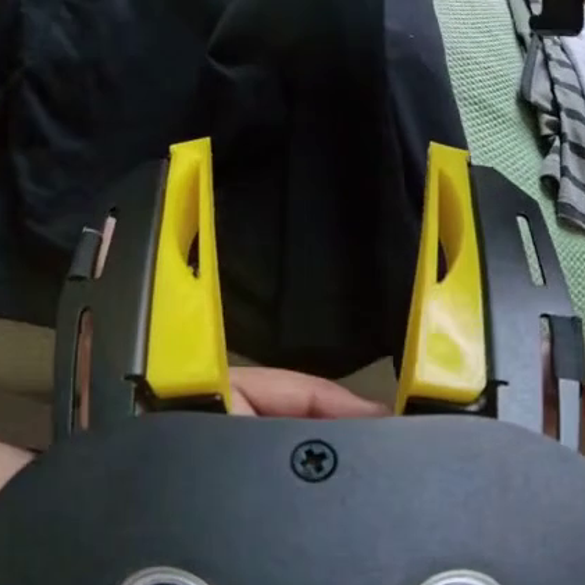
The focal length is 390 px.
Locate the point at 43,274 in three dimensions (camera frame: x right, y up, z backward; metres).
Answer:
(-0.128, 0.001, -0.183)

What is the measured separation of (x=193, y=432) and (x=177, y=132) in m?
0.192

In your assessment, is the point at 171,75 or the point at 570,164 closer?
the point at 171,75

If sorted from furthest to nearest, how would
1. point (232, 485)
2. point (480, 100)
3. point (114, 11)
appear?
point (480, 100) > point (114, 11) > point (232, 485)

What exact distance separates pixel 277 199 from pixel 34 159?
13.8 centimetres

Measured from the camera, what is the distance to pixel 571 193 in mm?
325

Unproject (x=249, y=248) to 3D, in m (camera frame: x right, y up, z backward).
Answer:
(-0.025, 0.025, -0.221)

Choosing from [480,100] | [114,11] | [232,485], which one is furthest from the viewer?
[480,100]

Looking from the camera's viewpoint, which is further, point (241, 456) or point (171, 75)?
point (171, 75)

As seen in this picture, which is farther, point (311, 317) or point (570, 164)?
point (570, 164)

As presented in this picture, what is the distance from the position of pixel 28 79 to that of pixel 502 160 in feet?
1.242

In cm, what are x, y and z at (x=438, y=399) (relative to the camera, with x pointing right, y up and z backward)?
(2.6, -2.1, -7.1)

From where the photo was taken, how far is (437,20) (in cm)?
30.0

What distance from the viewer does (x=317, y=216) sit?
226 millimetres

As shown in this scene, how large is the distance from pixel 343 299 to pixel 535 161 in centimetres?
27.2

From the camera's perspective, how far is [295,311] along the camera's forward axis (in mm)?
230

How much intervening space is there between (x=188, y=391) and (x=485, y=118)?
1.230 feet

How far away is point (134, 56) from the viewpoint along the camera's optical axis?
0.187 meters

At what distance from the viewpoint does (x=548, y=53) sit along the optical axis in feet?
1.116

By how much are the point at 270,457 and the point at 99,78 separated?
210mm

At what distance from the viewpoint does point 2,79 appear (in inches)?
6.28

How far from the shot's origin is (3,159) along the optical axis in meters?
0.167

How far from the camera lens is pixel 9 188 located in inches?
6.70
